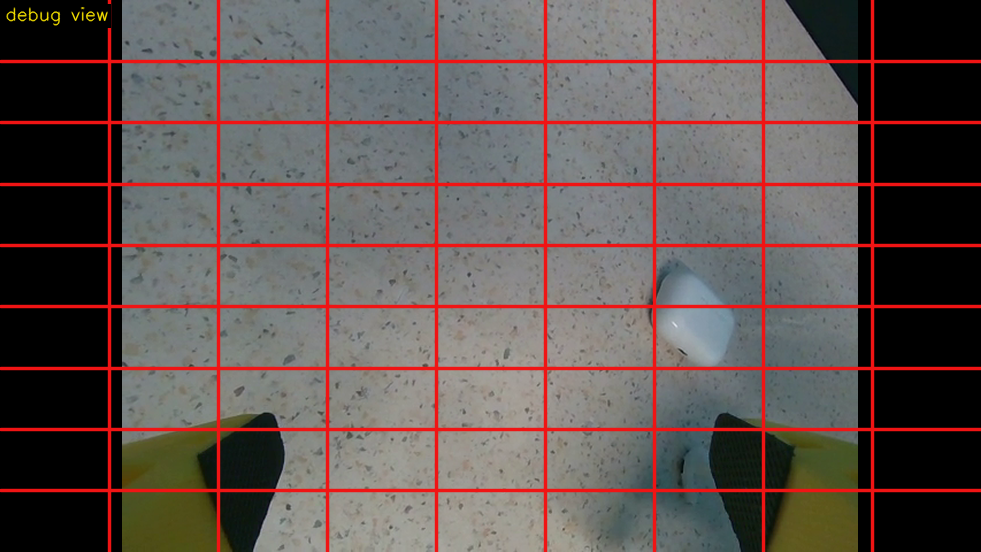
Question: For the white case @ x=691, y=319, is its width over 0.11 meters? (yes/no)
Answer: No.

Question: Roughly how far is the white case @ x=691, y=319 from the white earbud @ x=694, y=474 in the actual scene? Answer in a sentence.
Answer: The direct distance between the white case @ x=691, y=319 and the white earbud @ x=694, y=474 works out to 0.096 meters.

